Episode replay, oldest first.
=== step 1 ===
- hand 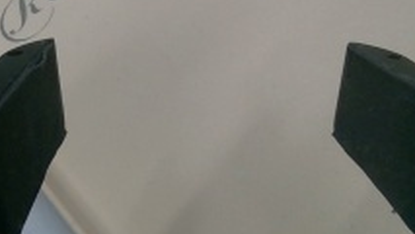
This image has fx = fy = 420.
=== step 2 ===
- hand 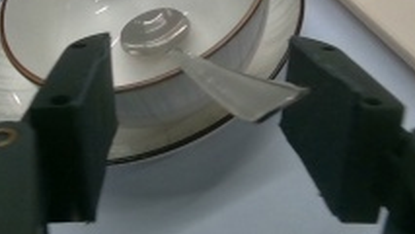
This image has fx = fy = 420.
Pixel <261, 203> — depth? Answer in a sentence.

Measured from the camera, pixel <261, 203> is 0.189 m away.

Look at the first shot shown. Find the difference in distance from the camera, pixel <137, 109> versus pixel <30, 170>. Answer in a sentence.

Depth-wise, pixel <137, 109> exceeds pixel <30, 170> by 0.091 m.

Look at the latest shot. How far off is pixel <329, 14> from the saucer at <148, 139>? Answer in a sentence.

The distance from the saucer at <148, 139> to pixel <329, 14> is 0.129 m.

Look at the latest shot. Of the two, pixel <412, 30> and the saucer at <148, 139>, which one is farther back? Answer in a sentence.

For pixel <412, 30> versus the saucer at <148, 139>, the deeper object is pixel <412, 30>.

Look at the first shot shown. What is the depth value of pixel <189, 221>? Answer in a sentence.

The range from the camera to pixel <189, 221> is 0.159 m.

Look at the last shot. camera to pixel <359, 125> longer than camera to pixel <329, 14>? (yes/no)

no

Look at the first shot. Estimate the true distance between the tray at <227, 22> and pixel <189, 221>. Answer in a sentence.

The tray at <227, 22> and pixel <189, 221> are 0.089 m apart.

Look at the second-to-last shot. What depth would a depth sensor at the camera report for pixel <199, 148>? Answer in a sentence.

Judging by eye, pixel <199, 148> is 0.169 m from the camera.

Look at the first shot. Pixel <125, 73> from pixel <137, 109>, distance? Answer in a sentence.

Pixel <125, 73> and pixel <137, 109> are 0.020 m apart.

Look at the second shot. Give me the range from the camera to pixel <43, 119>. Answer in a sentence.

Measured from the camera, pixel <43, 119> is 0.078 m away.

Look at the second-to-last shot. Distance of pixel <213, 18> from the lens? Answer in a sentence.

In camera coordinates, pixel <213, 18> has a depth of 0.194 m.

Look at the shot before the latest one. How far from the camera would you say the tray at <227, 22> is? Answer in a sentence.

Seen from the camera, the tray at <227, 22> lies at a depth of 0.192 m.

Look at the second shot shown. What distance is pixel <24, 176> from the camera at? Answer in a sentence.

From where the picture was taken, pixel <24, 176> is about 0.065 m away.

